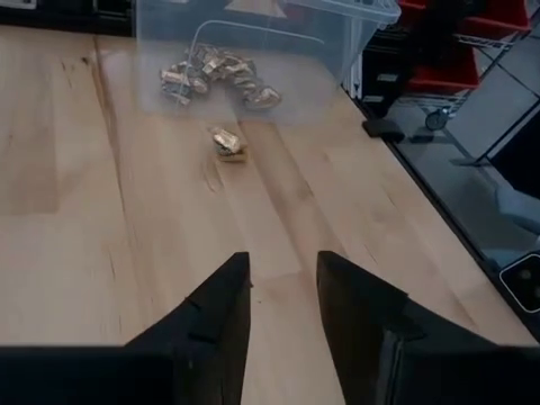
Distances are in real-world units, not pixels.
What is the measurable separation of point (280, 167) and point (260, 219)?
79 mm

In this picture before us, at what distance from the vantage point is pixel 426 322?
0.216 ft

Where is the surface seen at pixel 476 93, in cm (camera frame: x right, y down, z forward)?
(172.0, -90.8, 315.2)

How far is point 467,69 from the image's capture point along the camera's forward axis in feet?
6.999

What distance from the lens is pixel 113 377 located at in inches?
1.36

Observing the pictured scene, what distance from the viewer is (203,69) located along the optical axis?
34.5cm

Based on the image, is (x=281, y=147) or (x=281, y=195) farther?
(x=281, y=147)

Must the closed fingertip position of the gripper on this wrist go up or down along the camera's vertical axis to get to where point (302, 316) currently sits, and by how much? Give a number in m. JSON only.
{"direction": "down", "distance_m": 0.067}

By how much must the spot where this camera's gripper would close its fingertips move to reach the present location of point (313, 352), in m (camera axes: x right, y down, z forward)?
(0.028, 0.088, 0.153)

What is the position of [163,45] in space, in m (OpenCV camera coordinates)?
(-0.094, -0.139, 0.317)

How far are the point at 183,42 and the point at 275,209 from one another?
171 millimetres

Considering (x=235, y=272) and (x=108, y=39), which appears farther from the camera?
(x=108, y=39)

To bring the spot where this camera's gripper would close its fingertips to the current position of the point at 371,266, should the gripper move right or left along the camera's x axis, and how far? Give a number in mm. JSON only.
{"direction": "right", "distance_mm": 89}

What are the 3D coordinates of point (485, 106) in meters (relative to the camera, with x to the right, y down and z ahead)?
(1.721, -0.771, 3.026)

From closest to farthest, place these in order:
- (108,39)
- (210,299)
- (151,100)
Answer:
(210,299)
(151,100)
(108,39)

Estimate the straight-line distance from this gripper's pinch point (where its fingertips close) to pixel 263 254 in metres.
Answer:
0.195

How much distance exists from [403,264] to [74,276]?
0.281 metres

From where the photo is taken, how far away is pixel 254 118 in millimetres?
419

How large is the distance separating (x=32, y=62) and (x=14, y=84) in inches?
1.67

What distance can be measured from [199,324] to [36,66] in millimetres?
403

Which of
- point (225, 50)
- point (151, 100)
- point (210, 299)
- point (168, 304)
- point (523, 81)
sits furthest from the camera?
point (523, 81)

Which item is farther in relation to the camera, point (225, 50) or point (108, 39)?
point (108, 39)

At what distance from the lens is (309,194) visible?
1.216 ft

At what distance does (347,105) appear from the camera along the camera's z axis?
515 millimetres

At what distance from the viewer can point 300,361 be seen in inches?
10.02

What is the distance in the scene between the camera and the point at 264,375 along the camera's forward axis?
0.786 ft

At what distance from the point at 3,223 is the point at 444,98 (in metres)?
2.417
